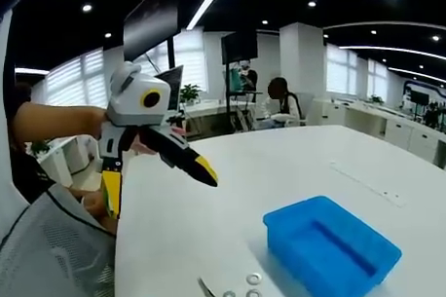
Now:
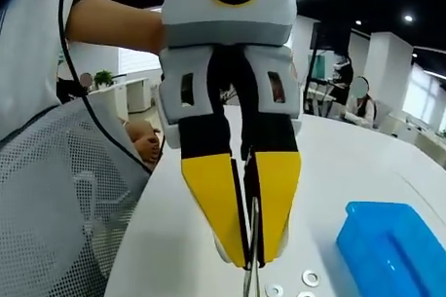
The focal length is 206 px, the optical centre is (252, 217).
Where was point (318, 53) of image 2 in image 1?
[231, 66]
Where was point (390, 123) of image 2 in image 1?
[316, 108]
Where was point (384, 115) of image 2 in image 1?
[309, 103]
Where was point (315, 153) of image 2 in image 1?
[240, 174]
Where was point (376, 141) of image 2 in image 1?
[299, 138]
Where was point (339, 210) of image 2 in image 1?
hidden
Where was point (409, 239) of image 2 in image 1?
[331, 221]
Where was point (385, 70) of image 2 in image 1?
[300, 60]
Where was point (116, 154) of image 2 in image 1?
[84, 230]
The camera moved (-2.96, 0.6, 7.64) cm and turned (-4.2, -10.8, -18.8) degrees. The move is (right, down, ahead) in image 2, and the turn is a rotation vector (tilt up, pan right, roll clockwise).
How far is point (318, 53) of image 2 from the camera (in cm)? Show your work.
In image 1: (231, 66)
Lens distortion: too large to triangulate
Estimated depth: about 141.5 cm
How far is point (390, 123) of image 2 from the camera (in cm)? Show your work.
In image 1: (316, 108)
Lens distortion: too large to triangulate
Estimated depth: about 289.0 cm
